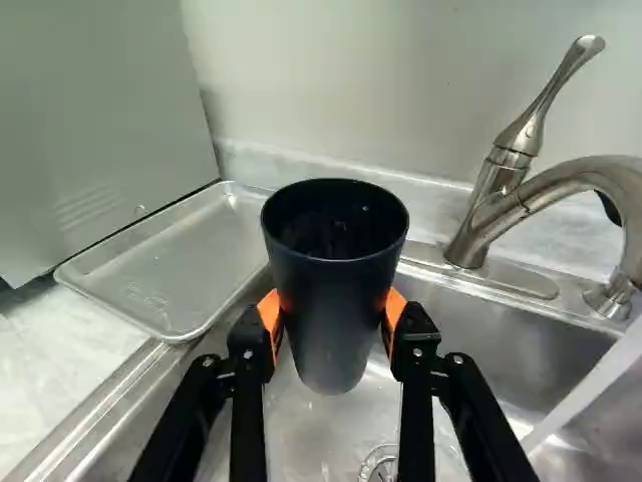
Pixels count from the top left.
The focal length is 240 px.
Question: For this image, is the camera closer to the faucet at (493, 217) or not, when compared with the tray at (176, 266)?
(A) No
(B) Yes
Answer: (B) Yes

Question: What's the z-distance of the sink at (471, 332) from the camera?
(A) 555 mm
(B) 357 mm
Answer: (B) 357 mm

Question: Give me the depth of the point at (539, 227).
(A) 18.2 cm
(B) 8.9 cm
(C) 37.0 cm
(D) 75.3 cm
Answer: (C) 37.0 cm

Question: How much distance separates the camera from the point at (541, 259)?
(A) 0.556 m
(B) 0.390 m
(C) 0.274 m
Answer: (B) 0.390 m

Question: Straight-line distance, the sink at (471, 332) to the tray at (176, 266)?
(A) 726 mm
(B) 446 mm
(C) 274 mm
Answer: (B) 446 mm

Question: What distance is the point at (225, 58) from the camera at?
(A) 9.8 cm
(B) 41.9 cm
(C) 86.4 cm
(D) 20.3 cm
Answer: (B) 41.9 cm

